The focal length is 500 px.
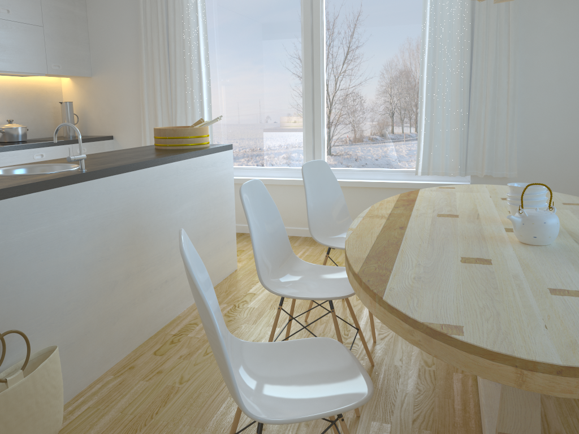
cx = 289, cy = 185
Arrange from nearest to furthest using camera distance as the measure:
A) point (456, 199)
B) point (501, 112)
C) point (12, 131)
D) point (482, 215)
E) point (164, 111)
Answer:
point (482, 215), point (456, 199), point (501, 112), point (12, 131), point (164, 111)

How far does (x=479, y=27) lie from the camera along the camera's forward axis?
154 inches

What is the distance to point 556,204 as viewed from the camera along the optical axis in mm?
2374

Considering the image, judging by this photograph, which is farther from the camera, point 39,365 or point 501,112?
point 501,112

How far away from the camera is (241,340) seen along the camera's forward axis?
5.18 ft

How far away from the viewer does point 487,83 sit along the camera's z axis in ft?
13.0

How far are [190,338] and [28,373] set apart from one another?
0.93 meters

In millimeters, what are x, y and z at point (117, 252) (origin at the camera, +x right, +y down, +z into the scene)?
(-828, 323, 2414)

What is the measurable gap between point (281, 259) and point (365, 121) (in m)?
2.45

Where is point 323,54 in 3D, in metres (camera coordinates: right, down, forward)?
(0.30, -1.17, 4.46)

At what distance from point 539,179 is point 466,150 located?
0.61 metres

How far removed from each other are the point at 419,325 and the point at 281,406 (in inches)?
16.7

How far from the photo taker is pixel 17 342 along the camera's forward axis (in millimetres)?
1859

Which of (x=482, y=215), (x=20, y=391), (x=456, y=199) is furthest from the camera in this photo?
(x=456, y=199)

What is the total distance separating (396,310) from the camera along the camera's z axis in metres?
1.22

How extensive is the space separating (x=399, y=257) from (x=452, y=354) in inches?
21.8

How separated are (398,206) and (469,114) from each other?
78.3 inches

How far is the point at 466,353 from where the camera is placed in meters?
1.04

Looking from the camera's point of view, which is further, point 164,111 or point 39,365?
point 164,111

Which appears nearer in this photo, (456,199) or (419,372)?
(419,372)

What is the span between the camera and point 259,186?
2258mm

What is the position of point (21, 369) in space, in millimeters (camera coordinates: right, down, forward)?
(-917, 632, 1713)

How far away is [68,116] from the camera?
504cm
